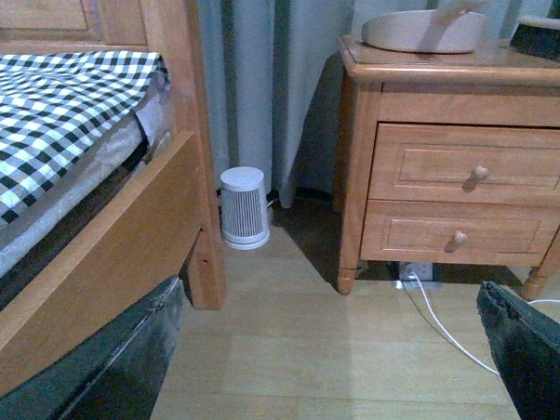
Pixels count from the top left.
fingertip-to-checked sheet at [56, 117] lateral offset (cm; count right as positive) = -22.3
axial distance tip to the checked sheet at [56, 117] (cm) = 25.0
